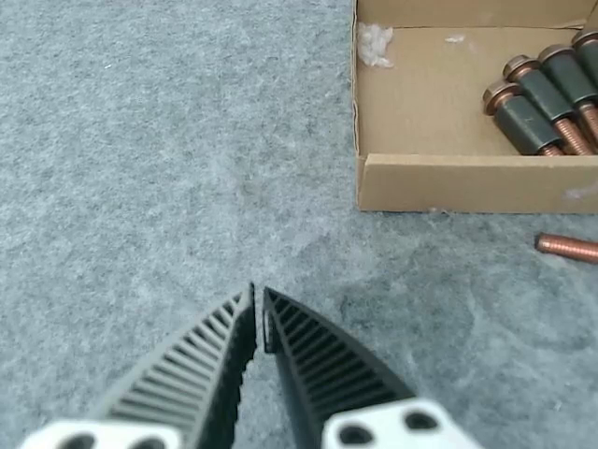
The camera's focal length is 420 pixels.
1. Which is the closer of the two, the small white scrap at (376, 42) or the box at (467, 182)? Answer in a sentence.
It looks like the box is nearer.
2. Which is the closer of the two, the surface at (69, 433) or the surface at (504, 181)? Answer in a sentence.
It looks like the surface at (69, 433) is nearer.
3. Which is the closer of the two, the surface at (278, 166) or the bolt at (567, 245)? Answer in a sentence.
It looks like the bolt at (567, 245) is nearer.
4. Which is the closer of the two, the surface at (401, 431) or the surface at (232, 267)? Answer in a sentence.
It looks like the surface at (401, 431) is nearer.
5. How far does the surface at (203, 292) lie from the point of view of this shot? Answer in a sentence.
The surface at (203, 292) sits about 19.8 cm away.
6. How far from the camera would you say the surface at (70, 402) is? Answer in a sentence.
Its depth is about 18.1 cm.
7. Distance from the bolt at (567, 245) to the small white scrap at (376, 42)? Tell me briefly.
Estimated: 15.8 cm.
